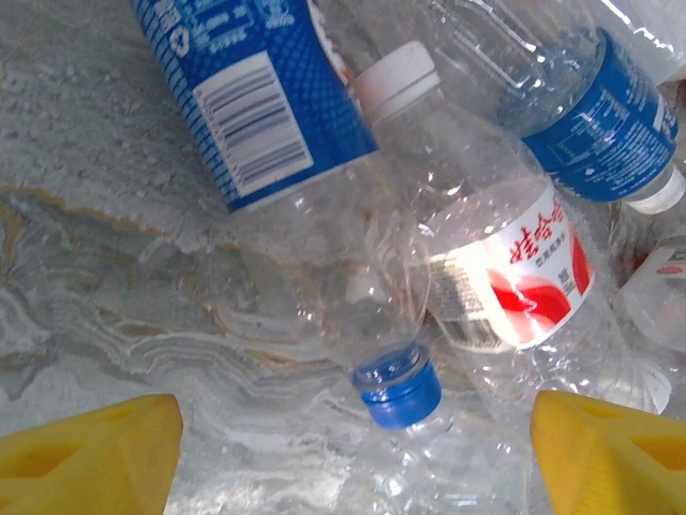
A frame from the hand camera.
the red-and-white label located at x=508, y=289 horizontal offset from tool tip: 5.8 centimeters right.
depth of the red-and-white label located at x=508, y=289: 15.6 centimeters.
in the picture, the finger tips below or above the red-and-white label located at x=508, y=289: Below.
